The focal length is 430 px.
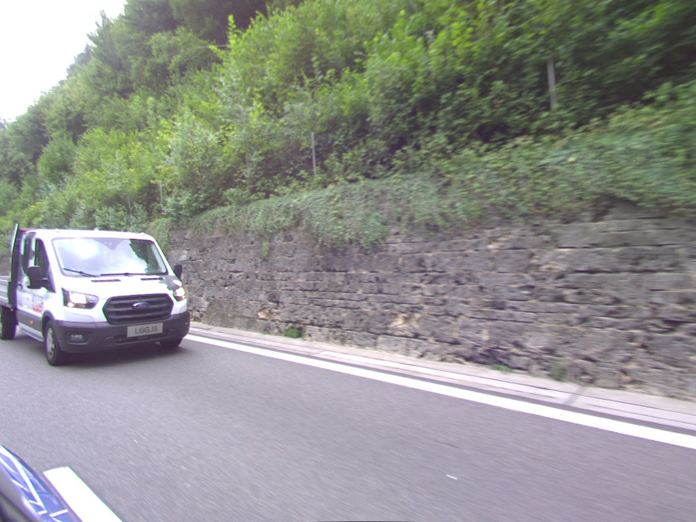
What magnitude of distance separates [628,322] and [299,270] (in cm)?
581

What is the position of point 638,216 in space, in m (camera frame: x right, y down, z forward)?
(3.38, -0.51, 4.90)

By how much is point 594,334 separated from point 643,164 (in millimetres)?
2013

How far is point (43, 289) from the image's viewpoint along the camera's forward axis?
25.5 ft

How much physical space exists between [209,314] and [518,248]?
25.0 ft

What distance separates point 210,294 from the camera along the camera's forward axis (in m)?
10.9

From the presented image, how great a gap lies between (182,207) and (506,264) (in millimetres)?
9726

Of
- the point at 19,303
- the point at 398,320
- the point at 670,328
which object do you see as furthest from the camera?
the point at 19,303

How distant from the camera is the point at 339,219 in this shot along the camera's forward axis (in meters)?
8.31

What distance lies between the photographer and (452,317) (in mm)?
6230

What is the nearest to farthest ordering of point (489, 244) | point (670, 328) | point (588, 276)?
point (670, 328) < point (588, 276) < point (489, 244)

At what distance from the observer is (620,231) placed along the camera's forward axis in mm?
4963

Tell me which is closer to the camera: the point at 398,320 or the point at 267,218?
the point at 398,320

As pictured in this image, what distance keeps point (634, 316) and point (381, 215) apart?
13.6ft

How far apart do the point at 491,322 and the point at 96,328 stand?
22.4ft

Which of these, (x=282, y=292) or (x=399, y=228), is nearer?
(x=399, y=228)

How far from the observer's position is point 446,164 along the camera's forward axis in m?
6.97

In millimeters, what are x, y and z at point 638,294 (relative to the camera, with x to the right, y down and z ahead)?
(3215, 356, 4662)

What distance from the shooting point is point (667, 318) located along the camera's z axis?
14.8ft

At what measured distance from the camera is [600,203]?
5.27m

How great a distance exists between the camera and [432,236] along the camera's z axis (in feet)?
22.3

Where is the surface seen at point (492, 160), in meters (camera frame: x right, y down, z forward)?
(2.17, -1.47, 6.41)

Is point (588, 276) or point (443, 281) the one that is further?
point (443, 281)
